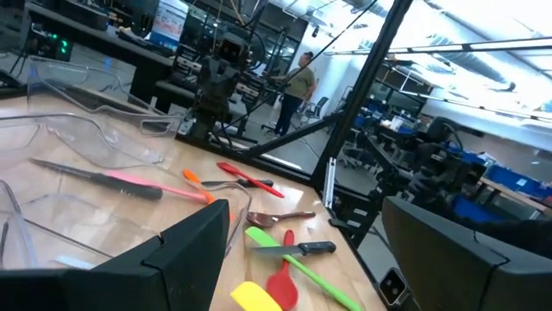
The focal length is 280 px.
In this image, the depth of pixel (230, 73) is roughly 0.54 m.
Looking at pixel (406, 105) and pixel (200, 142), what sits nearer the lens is pixel (200, 142).
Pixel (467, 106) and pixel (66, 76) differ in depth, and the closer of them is pixel (66, 76).
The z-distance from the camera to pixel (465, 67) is 4.53 m.
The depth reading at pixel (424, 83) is 4.76 m.
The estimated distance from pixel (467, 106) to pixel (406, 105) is 1.04 m.
